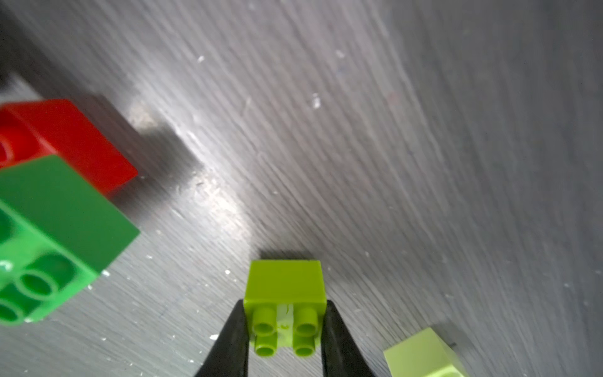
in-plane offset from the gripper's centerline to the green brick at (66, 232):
6.0 centimetres to the left, 5.4 centimetres up
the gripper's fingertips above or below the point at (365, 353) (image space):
above
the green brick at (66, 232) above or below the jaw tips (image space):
above
